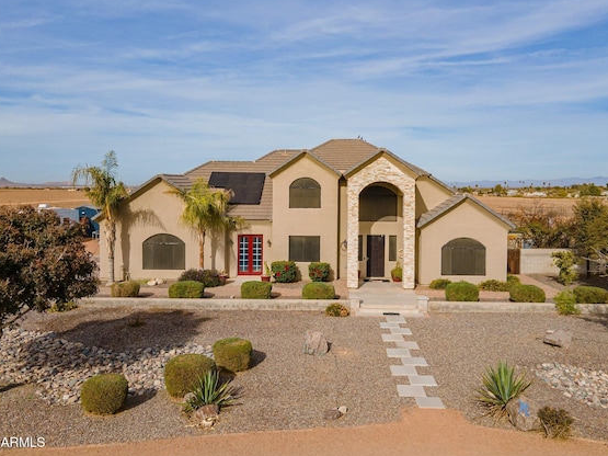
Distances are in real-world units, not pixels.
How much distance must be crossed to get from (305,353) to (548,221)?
89.8 ft

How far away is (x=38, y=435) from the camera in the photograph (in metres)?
10.6

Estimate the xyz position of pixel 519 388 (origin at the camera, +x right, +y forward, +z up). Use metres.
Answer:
(5.08, 11.50, -3.78)

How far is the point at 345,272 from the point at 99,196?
13.1 metres

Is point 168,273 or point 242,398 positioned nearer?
point 242,398

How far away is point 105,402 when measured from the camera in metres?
11.3

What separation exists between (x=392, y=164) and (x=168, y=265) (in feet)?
42.1

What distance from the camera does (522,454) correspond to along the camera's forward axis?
9690 mm

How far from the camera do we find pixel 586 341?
16.4 m

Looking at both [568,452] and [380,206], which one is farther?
[380,206]

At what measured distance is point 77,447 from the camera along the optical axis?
10.1 m

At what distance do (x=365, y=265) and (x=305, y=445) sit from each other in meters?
17.0

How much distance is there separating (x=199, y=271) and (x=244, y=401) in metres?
13.4

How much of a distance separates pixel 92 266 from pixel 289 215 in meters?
13.7

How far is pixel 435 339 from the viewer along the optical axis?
16737 millimetres

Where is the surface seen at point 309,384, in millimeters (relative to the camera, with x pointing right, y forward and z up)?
(148, 13065, -4128)

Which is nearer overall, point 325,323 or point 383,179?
point 325,323

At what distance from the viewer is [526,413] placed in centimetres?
1062

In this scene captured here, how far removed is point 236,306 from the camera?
20.4 metres

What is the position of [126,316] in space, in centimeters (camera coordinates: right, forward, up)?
(-689, 1939, -343)

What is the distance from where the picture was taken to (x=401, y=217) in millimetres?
26299

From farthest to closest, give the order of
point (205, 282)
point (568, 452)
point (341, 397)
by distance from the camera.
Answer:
point (205, 282), point (341, 397), point (568, 452)

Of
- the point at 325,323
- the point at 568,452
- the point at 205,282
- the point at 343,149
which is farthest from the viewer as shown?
the point at 343,149
